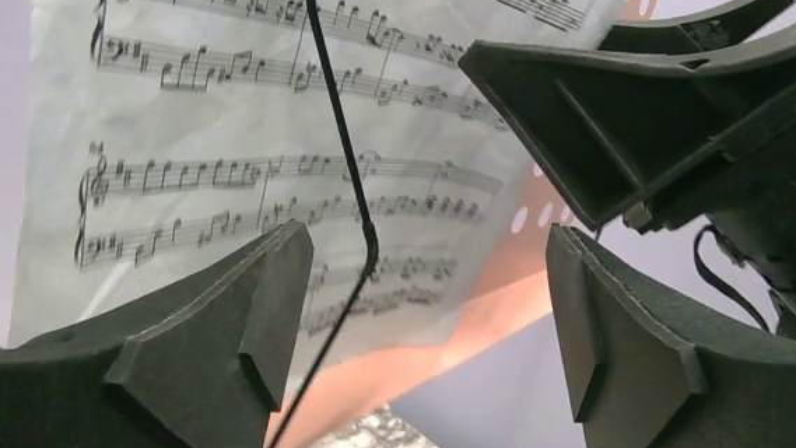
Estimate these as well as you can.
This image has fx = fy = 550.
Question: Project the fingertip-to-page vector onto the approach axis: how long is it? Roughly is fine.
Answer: about 3 cm

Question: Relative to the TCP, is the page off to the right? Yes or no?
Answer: no

